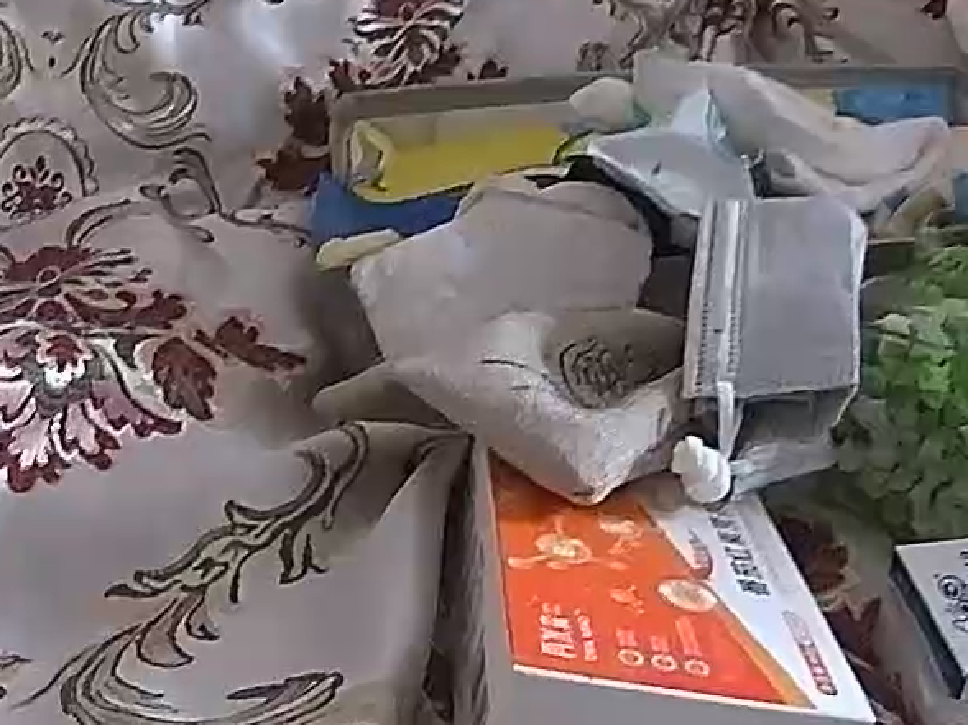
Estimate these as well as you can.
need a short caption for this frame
Face mask and boxes on floral fabric
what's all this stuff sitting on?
Fabric with a floral and scroll pattern
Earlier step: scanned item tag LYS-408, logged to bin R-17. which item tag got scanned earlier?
LYS-408
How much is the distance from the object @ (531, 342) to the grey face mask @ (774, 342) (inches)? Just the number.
2.5
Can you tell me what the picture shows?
A cluttered pile with a grey face mask, crumpled pale material, an orange and white box and some green leafy stuff, all on patterned fabric.
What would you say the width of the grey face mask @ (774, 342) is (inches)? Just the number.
1.8
